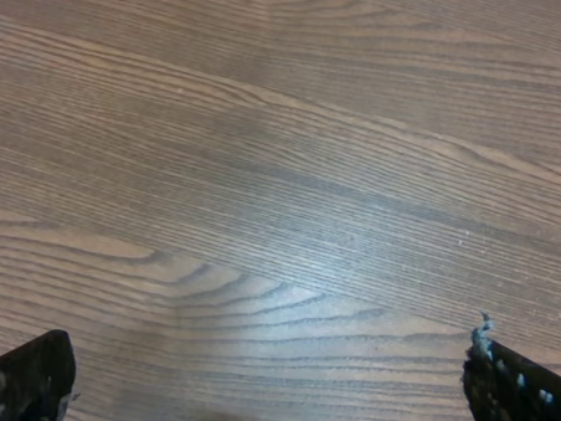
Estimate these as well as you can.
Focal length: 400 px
Which sits further from the lens, the surface at 258,247 or the surface at 529,75?
The surface at 529,75.

Check which of the surface at 133,31 and the surface at 262,402 is farther from the camera.
The surface at 133,31.

If I'm looking through this camera, how far away is the surface at 171,63?
13.9 inches.

How much distance separates the camera from the surface at 22,173?
12.3 inches.

What's the distance to the surface at 353,327 from the camera position?
12.1 inches.

